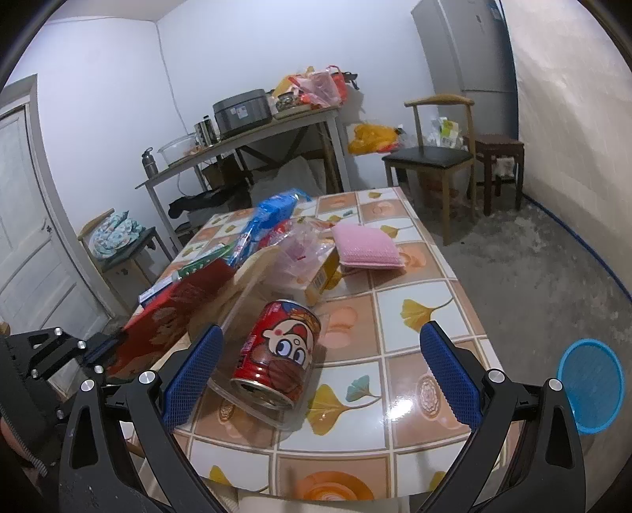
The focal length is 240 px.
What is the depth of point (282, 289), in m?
0.246
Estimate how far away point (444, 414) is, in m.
0.150
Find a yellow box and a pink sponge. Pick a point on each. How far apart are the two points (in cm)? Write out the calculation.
Yellow box: pixel (324, 276), depth ≈ 31.8 cm
Pink sponge: pixel (365, 247), depth ≈ 30.3 cm
Offset in the image plane ≈ 6.5 cm
Depth offset = 31.8 - 30.3 = 1.5 cm
Straight-line distance = √(offset in the image plane² + depth offset²) = √(6.5² + 1.5²) = 6.7 cm
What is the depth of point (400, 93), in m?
1.690
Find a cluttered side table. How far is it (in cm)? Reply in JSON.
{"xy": [253, 134], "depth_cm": 89.3}
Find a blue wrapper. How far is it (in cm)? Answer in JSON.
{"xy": [273, 213], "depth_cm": 30.1}
